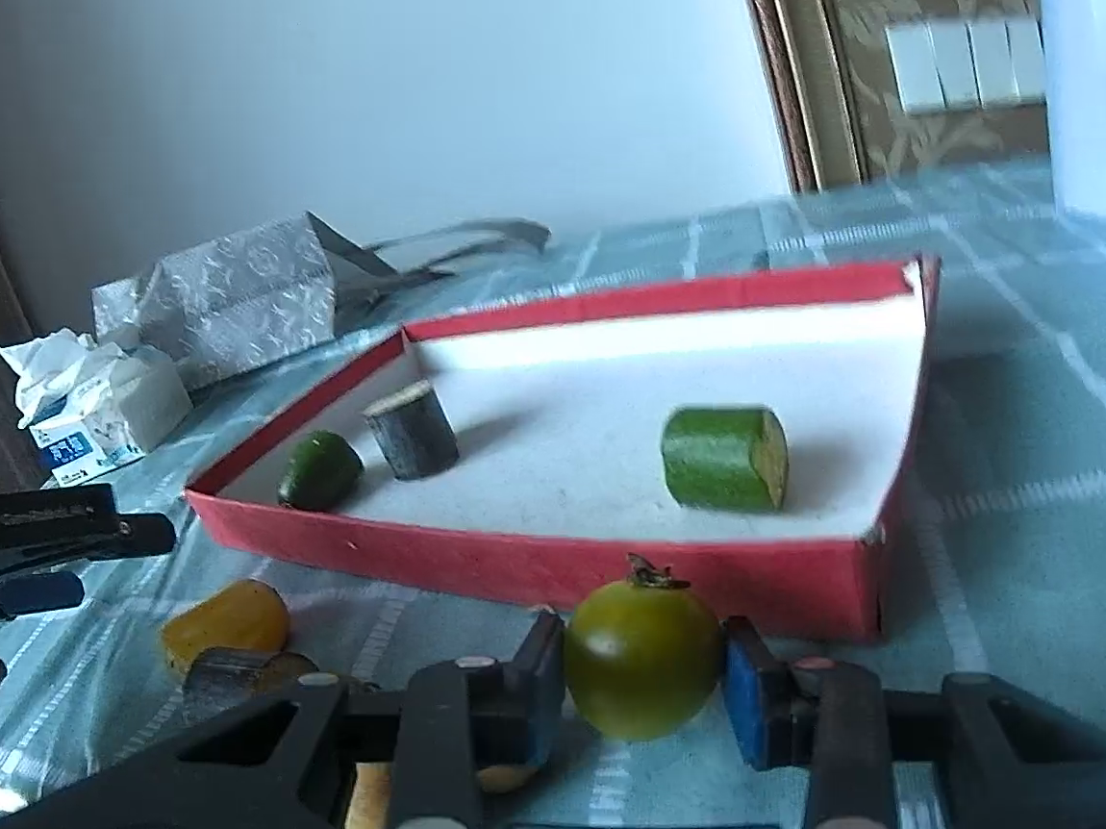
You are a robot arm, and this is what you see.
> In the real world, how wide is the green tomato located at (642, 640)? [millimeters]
About 31 millimeters, judging by the image.
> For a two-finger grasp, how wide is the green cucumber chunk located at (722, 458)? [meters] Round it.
0.04 meters or so.
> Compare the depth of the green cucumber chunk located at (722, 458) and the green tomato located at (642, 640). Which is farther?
The green cucumber chunk, I'd say.
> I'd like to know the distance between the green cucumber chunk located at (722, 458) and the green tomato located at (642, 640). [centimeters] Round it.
That's roughly 10 centimeters.
